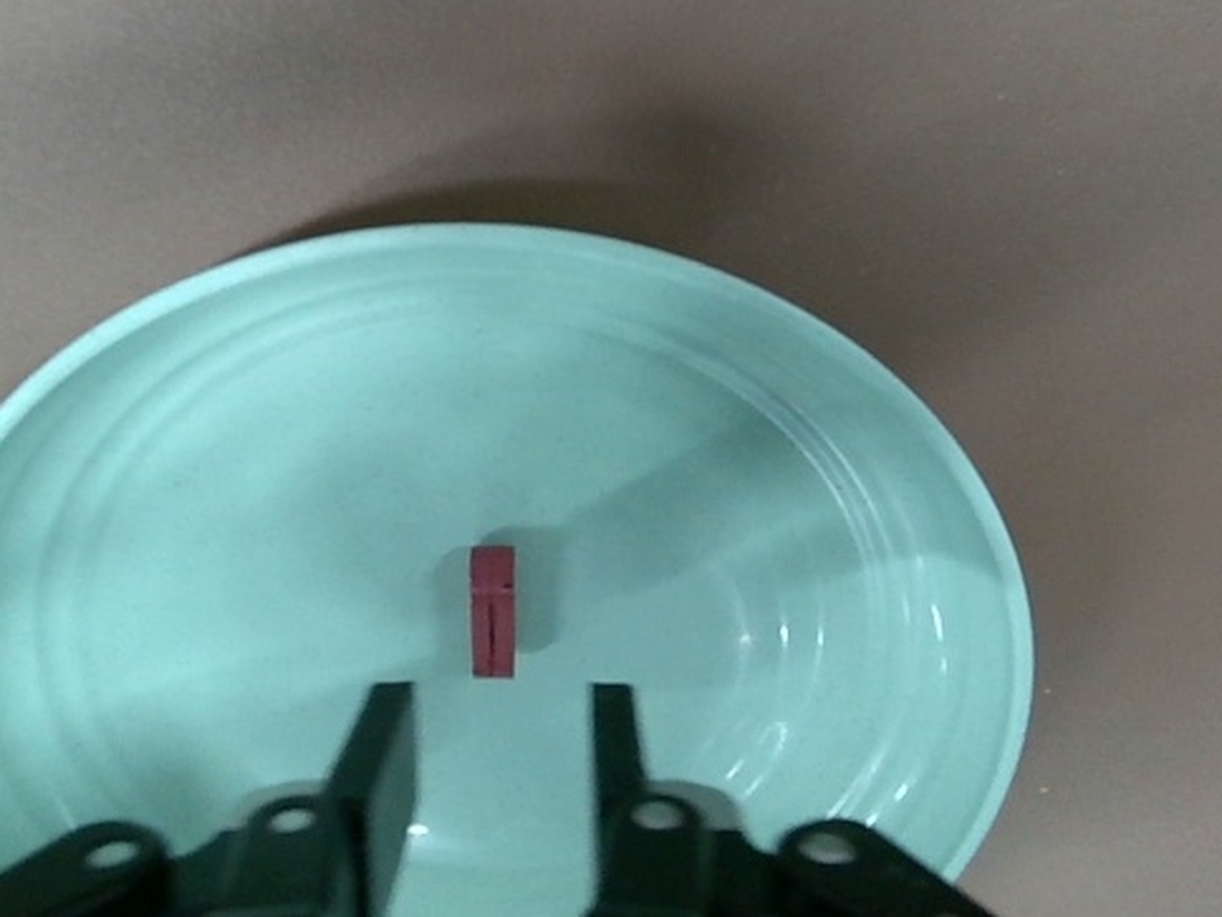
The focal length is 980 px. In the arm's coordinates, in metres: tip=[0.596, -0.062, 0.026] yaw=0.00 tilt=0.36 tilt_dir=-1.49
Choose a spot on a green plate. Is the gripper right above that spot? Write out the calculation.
Green plate: at (122, 509)
Going straight down, the gripper lands at: (501, 655)
Gap right in the picture: about -0.065 m
Gap up in the picture: about 0.032 m
Picture right, in the arm's axes = (cos(yaw), sin(yaw)) = (cos(0.00), sin(0.00)) = (1.000, 0.000)
Picture up, in the arm's axes = (-sin(yaw), cos(yaw)) = (0.000, 1.000)
Move = gap right * picture right + gap up * picture up = -0.065 * (1.000, 0.000) + 0.032 * (0.000, 1.000) = (-0.065, 0.032) m
Goal = tip + move = (0.596, -0.062) + (-0.065, 0.032) = (0.531, -0.030) m
Distance to move = sqrt((-0.065)^2 + 0.032^2) = 0.072 m
Lined up (within 0.02 m)? 0.072 >= 0.02, so no
